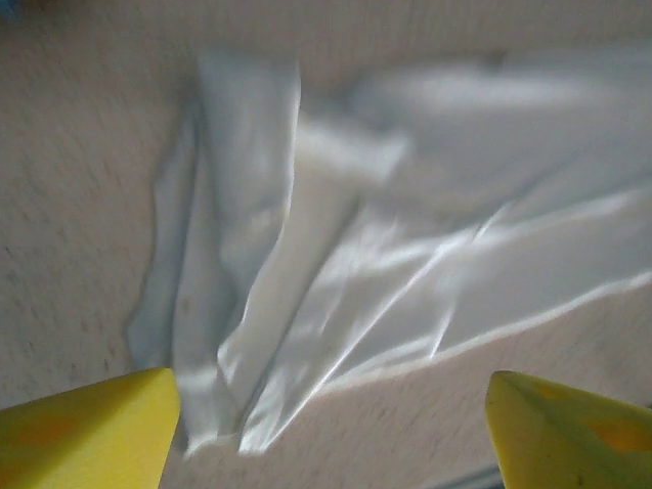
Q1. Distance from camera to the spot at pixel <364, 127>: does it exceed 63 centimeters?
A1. No.

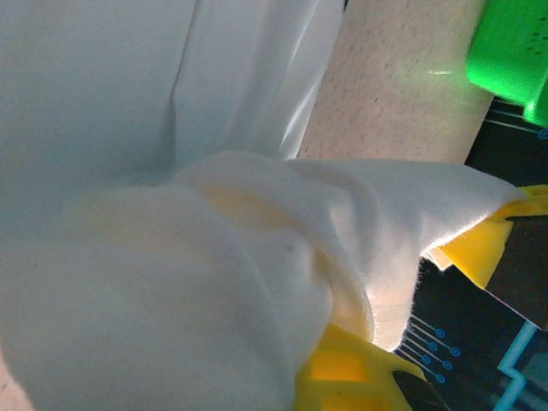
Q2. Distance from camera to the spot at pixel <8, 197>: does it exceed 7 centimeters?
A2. Yes.

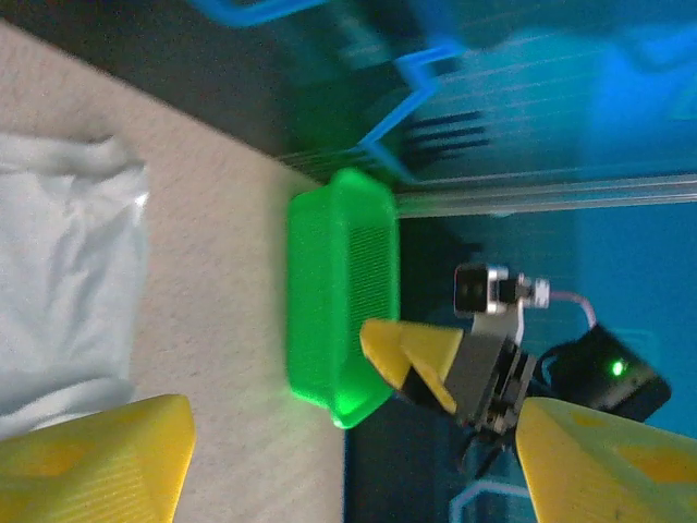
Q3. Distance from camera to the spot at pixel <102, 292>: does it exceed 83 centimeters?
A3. No.

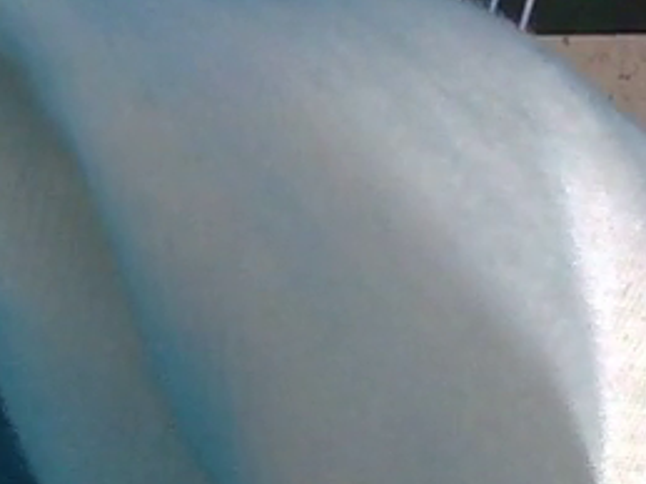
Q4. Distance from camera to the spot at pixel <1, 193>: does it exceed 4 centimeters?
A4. Yes.

